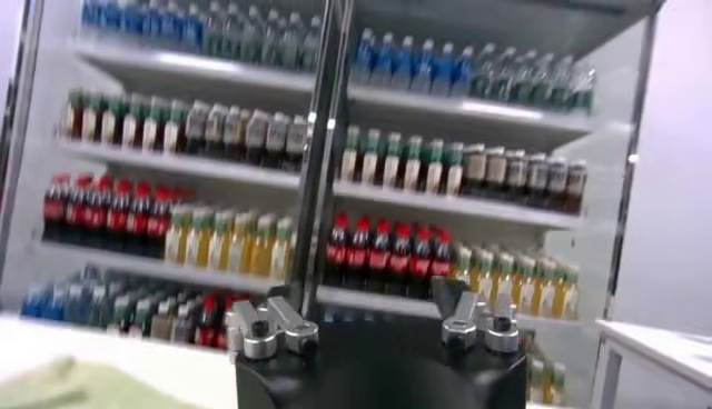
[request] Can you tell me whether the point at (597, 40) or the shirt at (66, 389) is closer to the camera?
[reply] The shirt at (66, 389).
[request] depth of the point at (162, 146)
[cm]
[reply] ~128.9 cm.
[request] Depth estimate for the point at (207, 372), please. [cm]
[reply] ~43.8 cm.
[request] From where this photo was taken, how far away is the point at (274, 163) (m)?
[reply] ~1.294 m.
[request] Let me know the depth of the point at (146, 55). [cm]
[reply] ~127.1 cm.
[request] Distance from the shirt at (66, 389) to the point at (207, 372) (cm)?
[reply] ~13.3 cm.
